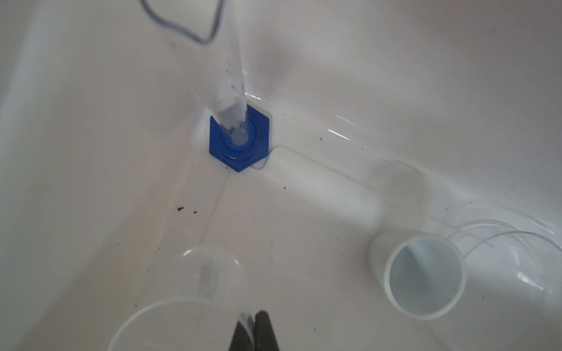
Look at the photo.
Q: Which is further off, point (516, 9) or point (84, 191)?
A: Point (516, 9).
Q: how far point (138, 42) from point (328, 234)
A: Approximately 176 millimeters.
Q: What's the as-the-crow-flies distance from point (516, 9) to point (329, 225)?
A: Approximately 182 millimeters.
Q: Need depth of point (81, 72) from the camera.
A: Approximately 151 millimeters.
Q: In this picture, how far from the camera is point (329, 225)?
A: Approximately 174 millimeters.
